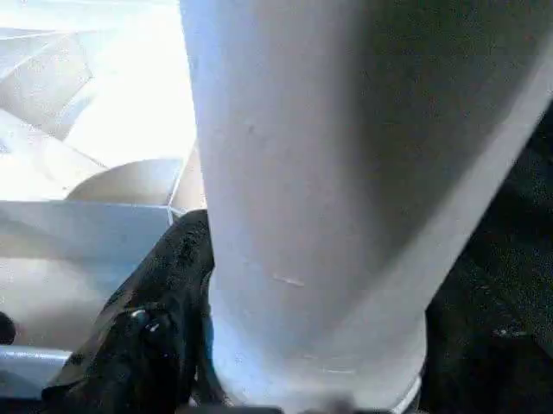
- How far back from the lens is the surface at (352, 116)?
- Approx. 4.4 cm
